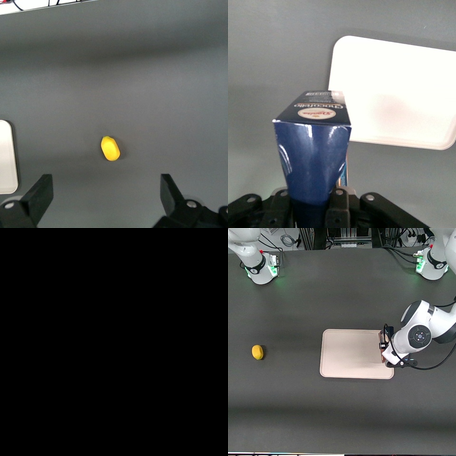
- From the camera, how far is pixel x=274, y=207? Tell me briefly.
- 3.8 in, roughly.
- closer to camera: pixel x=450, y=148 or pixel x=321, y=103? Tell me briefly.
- Going with pixel x=321, y=103.
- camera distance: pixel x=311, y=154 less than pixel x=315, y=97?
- Yes.
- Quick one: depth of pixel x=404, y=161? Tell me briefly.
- 17.5 in or so.
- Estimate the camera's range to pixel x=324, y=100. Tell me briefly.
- Estimated at 4.9 in.
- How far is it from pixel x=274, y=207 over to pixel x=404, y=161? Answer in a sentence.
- The distance is about 15.7 in.
